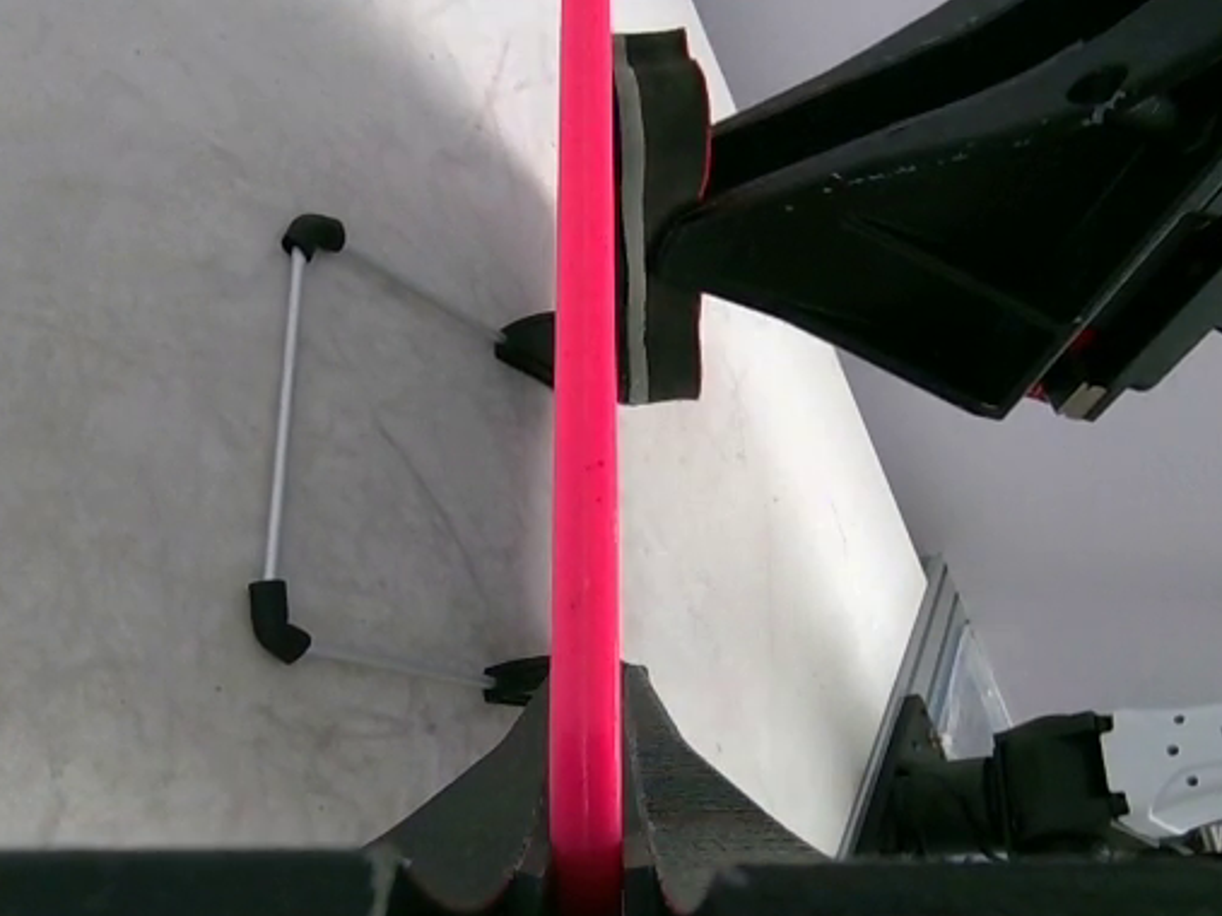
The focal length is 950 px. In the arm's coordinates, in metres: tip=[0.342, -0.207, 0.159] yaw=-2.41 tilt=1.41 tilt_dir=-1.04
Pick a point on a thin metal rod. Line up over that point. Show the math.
Thin metal rod: at (297, 259)
Going straight down, the gripper lands at: (131, 802)
Offset right in the image ≈ 0.017 m
Offset up in the image ≈ 0.186 m
Image right, in the arm's axes = (cos(yaw), sin(yaw)) = (cos(-2.41), sin(-2.41)) = (-0.744, -0.668)
Image up, in the arm's axes = (-sin(yaw), cos(yaw)) = (0.668, -0.744)
Move = offset right × image right + offset up × image up = 0.017 × (-0.744, -0.668) + 0.186 × (0.668, -0.744) = (0.112, -0.150) m
New position = tip + move = (0.342, -0.207) + (0.112, -0.150) = (0.454, -0.357) m
Length of the move = √(0.112² + (-0.150)²) = 0.187 m
Lined up to begin with (within 0.02 m)? 0.187 ≥ 0.02, so no
